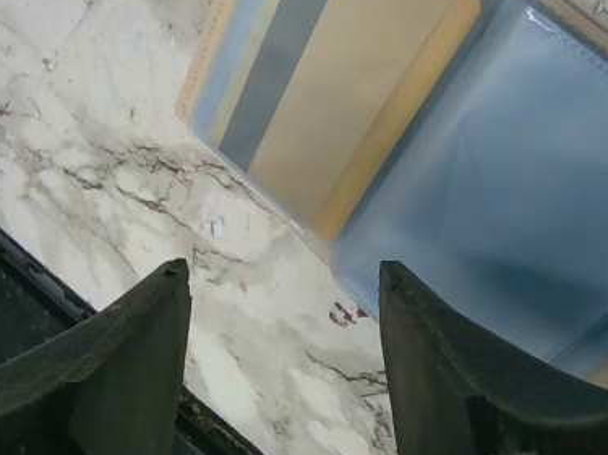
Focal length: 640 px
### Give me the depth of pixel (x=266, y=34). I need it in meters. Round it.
0.18 m.

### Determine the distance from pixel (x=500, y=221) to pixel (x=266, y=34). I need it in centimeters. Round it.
8 cm.

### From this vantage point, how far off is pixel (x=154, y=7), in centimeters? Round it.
22 cm.

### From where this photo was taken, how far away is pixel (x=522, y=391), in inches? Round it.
3 in.

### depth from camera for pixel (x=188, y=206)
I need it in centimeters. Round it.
24 cm.

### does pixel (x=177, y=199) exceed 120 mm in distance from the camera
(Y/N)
Y.

